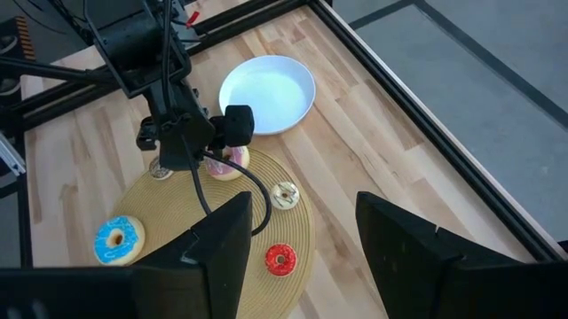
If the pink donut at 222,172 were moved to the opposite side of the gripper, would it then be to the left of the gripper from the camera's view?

no

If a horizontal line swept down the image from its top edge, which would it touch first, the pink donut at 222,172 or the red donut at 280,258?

the pink donut

